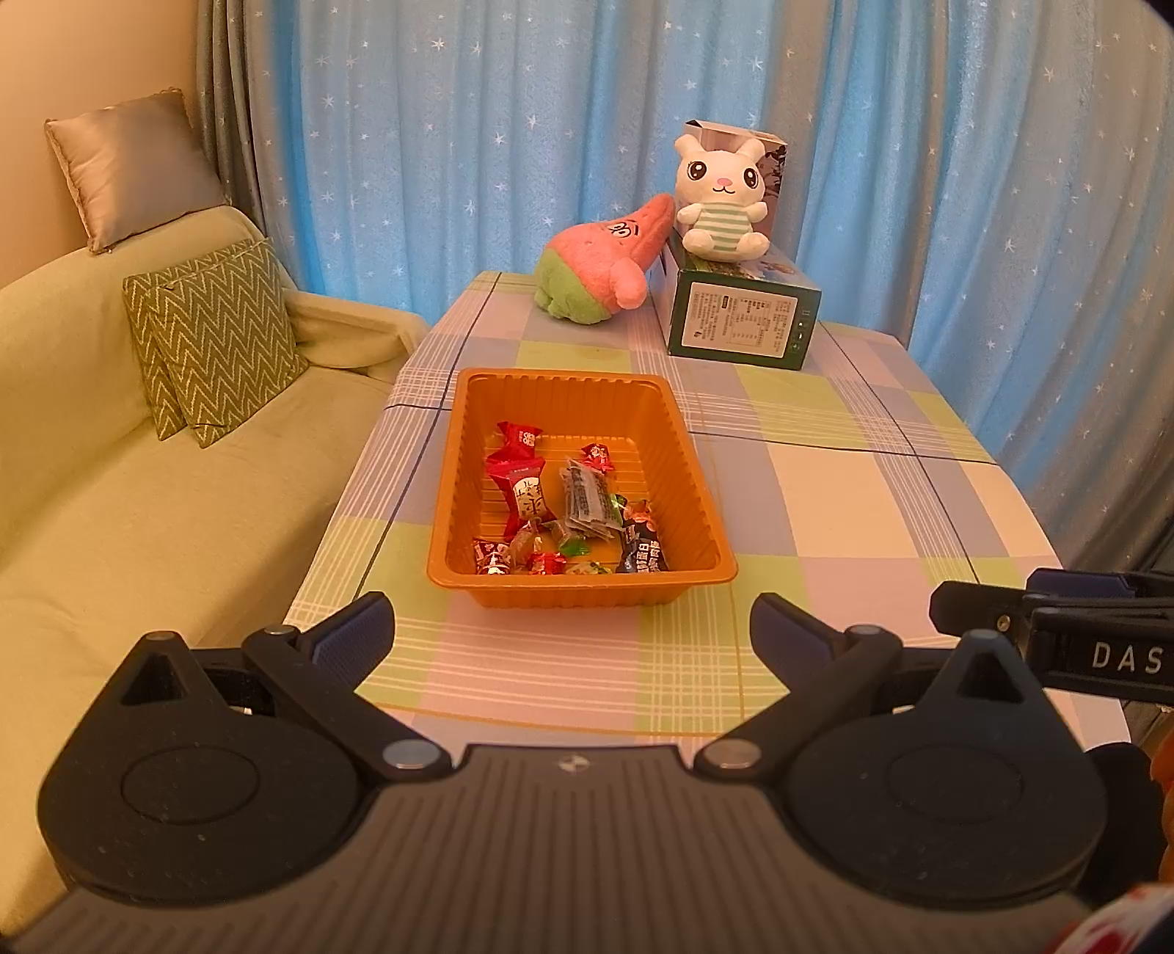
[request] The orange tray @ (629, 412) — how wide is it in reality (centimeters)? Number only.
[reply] 21.1
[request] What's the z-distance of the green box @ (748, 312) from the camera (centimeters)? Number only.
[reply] 68.9
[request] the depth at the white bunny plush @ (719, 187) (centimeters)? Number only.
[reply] 63.2
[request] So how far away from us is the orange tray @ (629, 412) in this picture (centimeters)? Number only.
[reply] 56.7
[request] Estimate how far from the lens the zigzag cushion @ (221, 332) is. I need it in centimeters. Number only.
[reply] 99.3
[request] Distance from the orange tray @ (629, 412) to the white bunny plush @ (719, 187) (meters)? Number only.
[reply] 0.339
